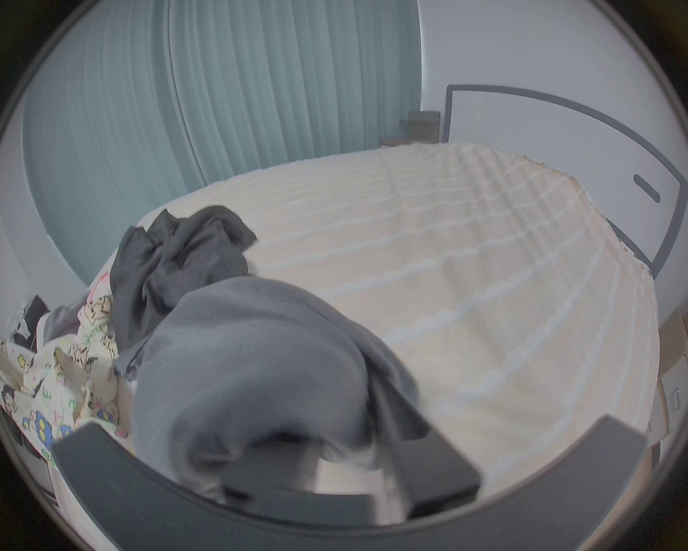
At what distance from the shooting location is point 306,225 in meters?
0.340

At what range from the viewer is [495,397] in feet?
0.361

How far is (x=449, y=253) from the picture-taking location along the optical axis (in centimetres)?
24.7

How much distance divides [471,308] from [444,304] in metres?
0.030

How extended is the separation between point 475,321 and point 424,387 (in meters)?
0.089

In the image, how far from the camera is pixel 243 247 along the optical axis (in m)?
0.295

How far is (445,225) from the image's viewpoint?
0.303 meters

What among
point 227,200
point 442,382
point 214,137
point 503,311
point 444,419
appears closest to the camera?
point 444,419

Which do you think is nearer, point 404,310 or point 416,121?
point 404,310

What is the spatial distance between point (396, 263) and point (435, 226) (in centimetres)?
12.7

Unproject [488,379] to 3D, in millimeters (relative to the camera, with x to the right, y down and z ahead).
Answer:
(126, 90, 122)

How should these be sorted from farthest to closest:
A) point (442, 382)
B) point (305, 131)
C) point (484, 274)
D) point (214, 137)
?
point (305, 131)
point (214, 137)
point (484, 274)
point (442, 382)

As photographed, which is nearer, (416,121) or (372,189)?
(372,189)

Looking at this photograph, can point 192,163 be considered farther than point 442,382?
Yes

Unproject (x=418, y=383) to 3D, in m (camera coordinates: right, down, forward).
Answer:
(0.062, 0.089, 0.135)

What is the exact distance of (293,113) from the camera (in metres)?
0.930

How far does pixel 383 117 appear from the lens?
115.3 cm

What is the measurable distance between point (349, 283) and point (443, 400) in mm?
155

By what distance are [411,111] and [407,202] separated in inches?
57.45

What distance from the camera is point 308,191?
18.92 inches

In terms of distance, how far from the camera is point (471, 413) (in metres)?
0.108

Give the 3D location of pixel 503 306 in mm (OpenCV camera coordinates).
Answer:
(180, 35, 169)

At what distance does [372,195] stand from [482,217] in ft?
0.814
